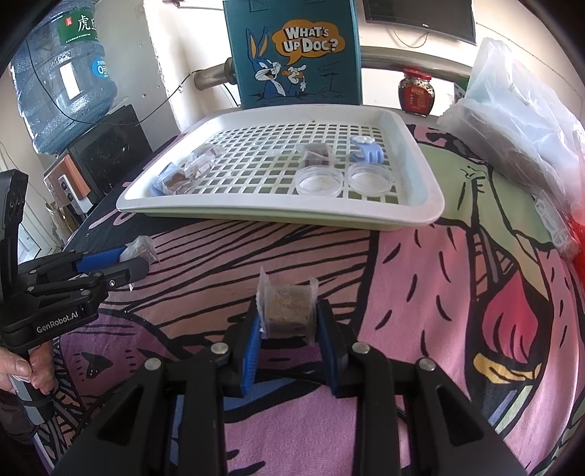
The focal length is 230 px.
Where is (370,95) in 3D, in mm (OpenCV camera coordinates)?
(207, -390, 452)

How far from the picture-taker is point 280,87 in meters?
0.379

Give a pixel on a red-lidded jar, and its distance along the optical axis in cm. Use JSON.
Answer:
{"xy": [417, 92], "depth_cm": 32.0}

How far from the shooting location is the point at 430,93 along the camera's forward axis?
1.016 ft

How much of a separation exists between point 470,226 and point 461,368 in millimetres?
125

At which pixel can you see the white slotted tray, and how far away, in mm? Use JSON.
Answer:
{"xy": [421, 212], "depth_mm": 123}

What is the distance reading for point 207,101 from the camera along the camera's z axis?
526mm

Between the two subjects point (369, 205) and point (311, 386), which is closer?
point (311, 386)

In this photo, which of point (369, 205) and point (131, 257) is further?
point (131, 257)

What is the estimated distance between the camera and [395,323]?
116 millimetres

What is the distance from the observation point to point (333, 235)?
167 millimetres

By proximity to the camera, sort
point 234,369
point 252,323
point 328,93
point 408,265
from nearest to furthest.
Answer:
point 234,369 < point 252,323 < point 408,265 < point 328,93

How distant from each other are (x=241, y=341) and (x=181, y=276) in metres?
0.105

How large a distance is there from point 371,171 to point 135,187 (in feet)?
0.850

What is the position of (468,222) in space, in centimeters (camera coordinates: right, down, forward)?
(16.1, -2.2, 15.5)

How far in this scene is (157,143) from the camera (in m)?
0.490

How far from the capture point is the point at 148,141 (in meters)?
0.485

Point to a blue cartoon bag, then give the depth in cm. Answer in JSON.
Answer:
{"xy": [296, 55], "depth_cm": 32.1}

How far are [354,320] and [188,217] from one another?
7.02 inches

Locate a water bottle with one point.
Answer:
[62, 81]

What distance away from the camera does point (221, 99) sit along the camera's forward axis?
57.8cm
